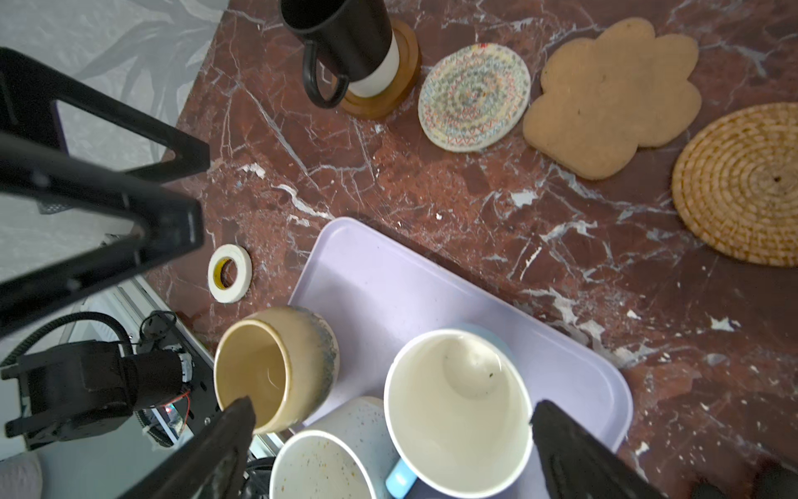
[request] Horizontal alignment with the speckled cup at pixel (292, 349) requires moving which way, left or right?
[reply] left
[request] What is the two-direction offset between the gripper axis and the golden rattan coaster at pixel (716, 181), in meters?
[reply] 0.240 meters to the right / 0.039 meters up
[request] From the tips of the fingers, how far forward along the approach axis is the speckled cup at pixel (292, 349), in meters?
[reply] 0.112 meters
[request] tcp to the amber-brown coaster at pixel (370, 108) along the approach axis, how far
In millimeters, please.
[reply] 291 millimeters
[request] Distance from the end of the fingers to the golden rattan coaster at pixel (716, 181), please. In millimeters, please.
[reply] 280 millimeters
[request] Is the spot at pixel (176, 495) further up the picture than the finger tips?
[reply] no
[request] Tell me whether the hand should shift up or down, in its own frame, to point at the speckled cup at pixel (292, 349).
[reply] down
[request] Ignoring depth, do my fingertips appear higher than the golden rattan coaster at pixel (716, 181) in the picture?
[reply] no
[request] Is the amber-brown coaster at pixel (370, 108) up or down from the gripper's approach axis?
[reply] up
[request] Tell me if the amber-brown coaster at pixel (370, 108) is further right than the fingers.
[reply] no
